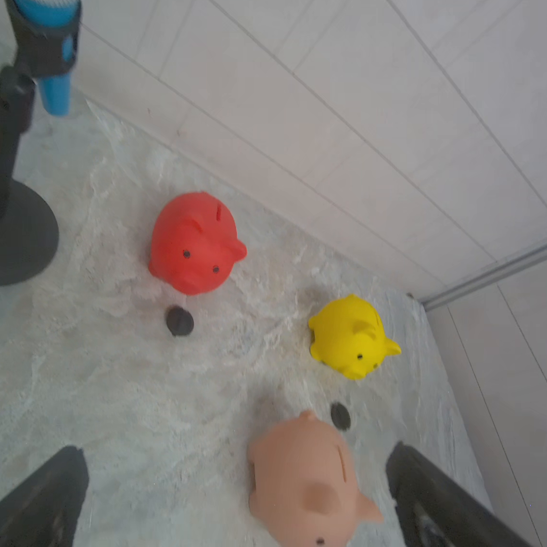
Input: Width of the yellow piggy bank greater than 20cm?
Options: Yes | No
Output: No
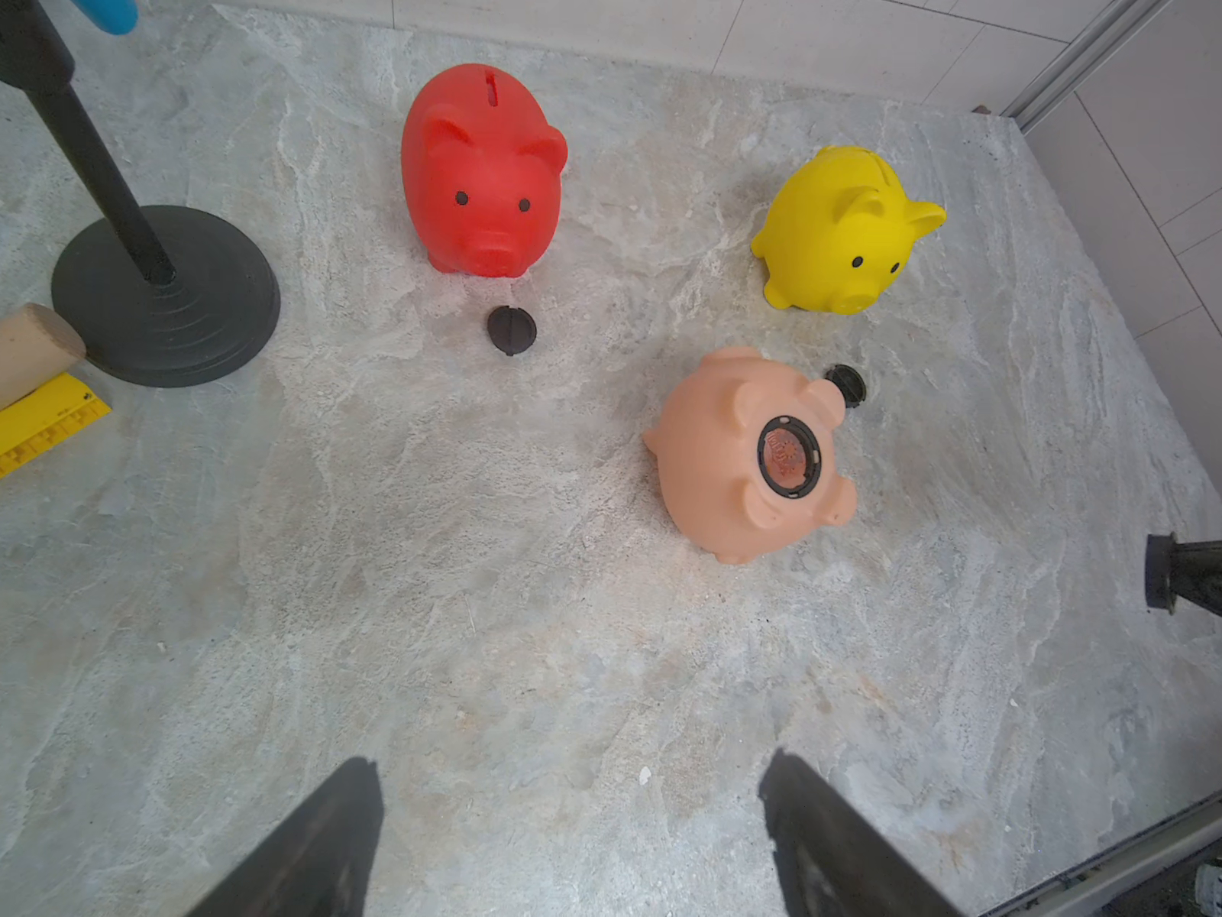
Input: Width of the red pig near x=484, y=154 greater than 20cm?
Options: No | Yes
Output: No
